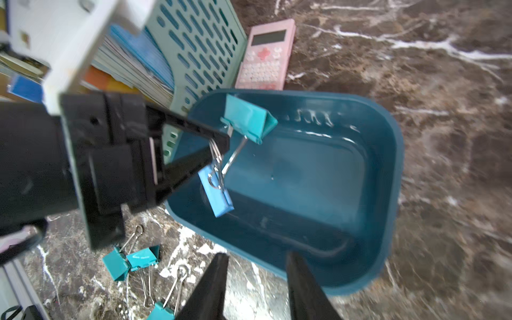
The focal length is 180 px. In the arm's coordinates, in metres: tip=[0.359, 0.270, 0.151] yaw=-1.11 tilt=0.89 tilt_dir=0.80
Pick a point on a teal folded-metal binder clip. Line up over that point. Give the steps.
Teal folded-metal binder clip: at (118, 266)
Where the gripper would land: (298, 246)
Offset right in the picture ≈ -0.296 m
Offset up in the picture ≈ -0.036 m
Picture right, in the arm's axes = (cos(yaw), sin(yaw)) = (cos(-1.11), sin(-1.11)) = (0.445, -0.896)
Picture up, in the arm's axes = (-sin(yaw), cos(yaw)) = (0.896, 0.445)
Move = offset right * picture right + offset up * picture up = -0.296 * (0.445, -0.896) + (-0.036) * (0.896, 0.445) = (-0.164, 0.249) m
Target = tip + move = (0.359, 0.270) + (-0.164, 0.249) = (0.195, 0.519) m
Distance to move = sqrt((-0.164)^2 + 0.249^2) = 0.298 m
Lined up before the move (within 0.02 m)? 0.298 >= 0.02, so no
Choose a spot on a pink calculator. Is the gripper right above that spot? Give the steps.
Pink calculator: at (262, 72)
Where the gripper would land: (298, 246)
Offset right in the picture ≈ -0.034 m
Offset up in the picture ≈ 0.233 m
Picture right, in the arm's axes = (cos(yaw), sin(yaw)) = (cos(-1.11), sin(-1.11)) = (0.445, -0.896)
Picture up, in the arm's axes = (-sin(yaw), cos(yaw)) = (0.896, 0.445)
Move = offset right * picture right + offset up * picture up = -0.034 * (0.445, -0.896) + 0.233 * (0.896, 0.445) = (0.194, 0.134) m
Target = tip + move = (0.359, 0.270) + (0.194, 0.134) = (0.553, 0.404) m
Distance to move = sqrt(0.194^2 + 0.134^2) = 0.236 m
Lined up (within 0.02 m)? 0.236 >= 0.02, so no
